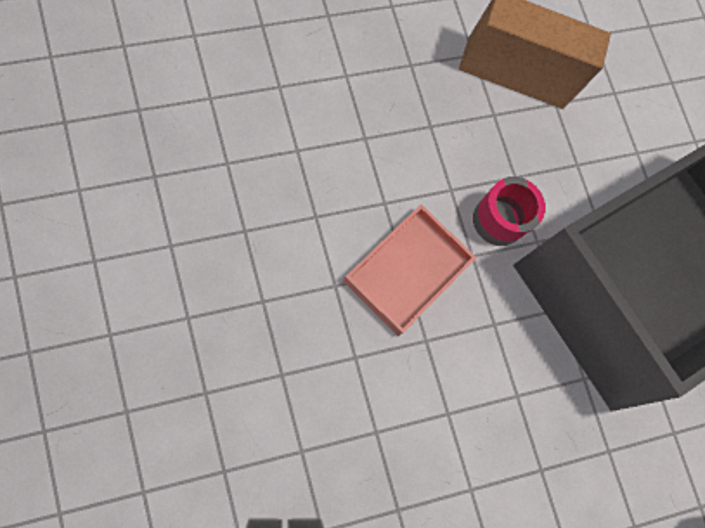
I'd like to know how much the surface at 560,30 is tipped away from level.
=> 0°
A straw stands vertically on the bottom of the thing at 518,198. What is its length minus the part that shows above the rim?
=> 27 millimetres
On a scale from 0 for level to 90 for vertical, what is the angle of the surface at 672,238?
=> 0°
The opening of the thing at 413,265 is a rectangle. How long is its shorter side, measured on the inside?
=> 46 millimetres
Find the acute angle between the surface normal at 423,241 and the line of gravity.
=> 0°
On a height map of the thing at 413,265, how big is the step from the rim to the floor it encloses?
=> 8 millimetres
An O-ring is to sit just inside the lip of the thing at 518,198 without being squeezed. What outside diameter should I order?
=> 28 millimetres
